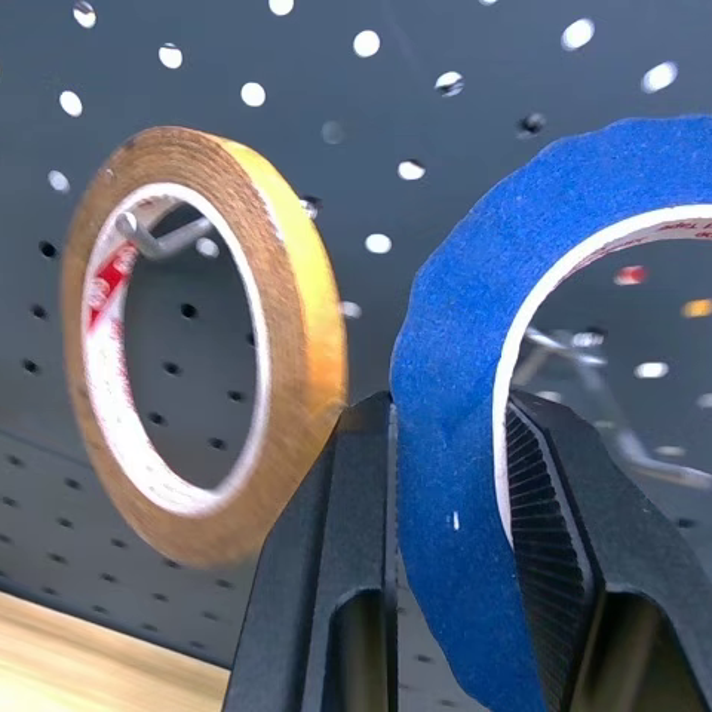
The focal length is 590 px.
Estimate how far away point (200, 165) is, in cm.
13.0
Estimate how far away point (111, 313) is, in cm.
18.2
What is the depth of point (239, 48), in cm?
15.1
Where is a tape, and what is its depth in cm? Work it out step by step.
Pixel: (165, 169)
Edges: (191, 130), (218, 562)
Apparent size = √((218 - 191)² + (562 - 130)²) = 433 px
Actual size ≈ 10.3 cm
Distance from the camera = focal length × actual size / apparent size = 590 × 10.3 / 433 = 14.0 cm
